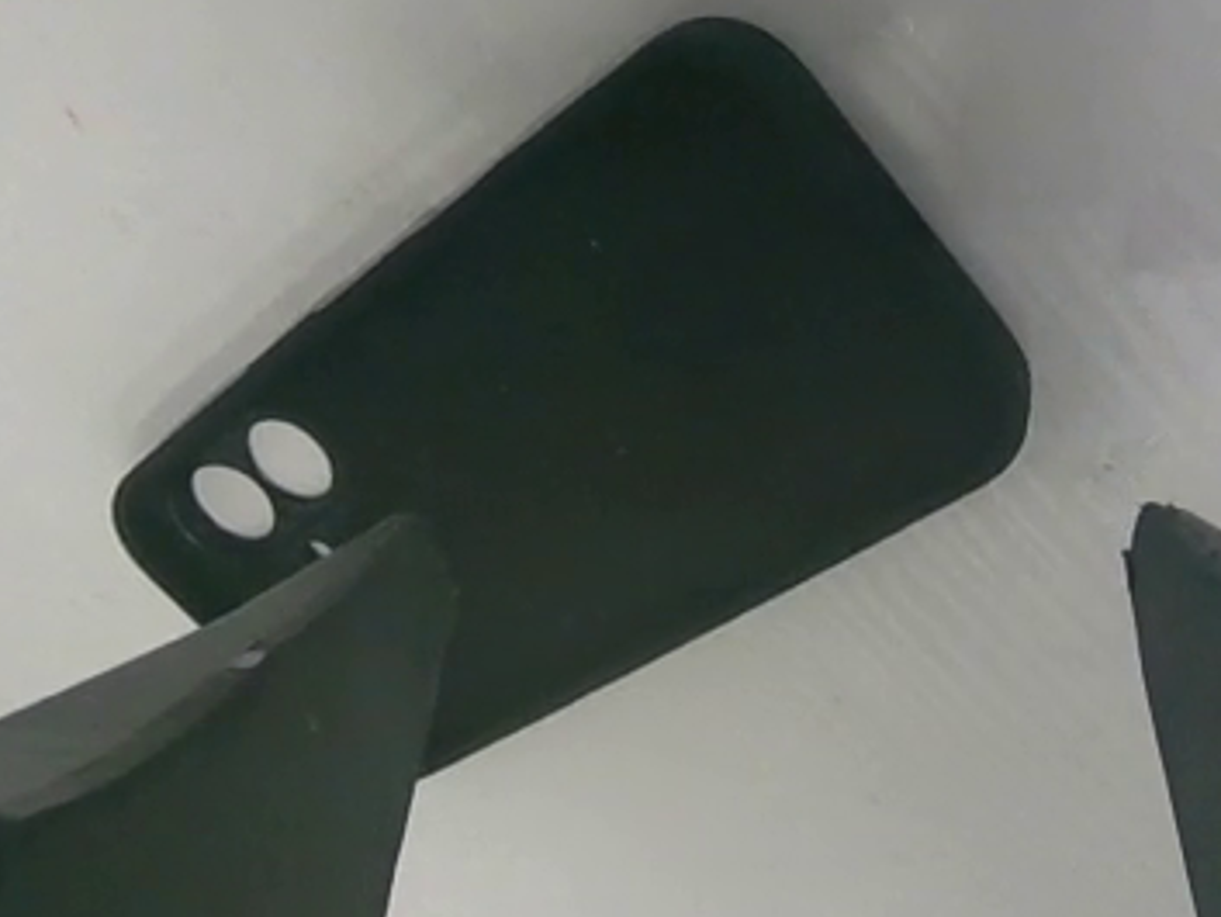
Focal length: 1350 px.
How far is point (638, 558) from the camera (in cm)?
21.5
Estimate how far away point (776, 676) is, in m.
0.225
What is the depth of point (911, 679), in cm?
21.9
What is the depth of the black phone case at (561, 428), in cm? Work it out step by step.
Physical size ~ 7.7 cm
Edges: (410, 236), (716, 625)
Size in pixels = sqrt((716 - 410)**2 + (625 - 236)**2) = 495 px
Depth = focal length * physical size / size in pixels = 1350 * 7.7 / 495 = 21.0 cm
